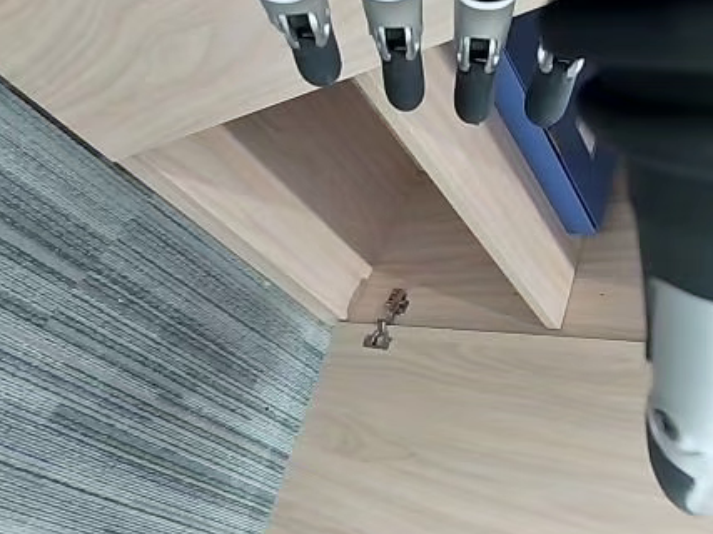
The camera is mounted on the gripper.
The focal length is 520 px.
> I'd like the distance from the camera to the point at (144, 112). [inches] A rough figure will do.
23 inches.
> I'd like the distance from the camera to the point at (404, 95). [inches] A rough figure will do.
7 inches.
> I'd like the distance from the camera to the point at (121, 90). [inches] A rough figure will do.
22 inches.
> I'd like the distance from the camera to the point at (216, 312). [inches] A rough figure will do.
32 inches.
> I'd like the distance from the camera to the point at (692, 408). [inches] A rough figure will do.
3 inches.
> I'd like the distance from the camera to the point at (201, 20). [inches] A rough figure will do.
17 inches.
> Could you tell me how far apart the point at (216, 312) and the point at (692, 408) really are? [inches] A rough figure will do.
31 inches.
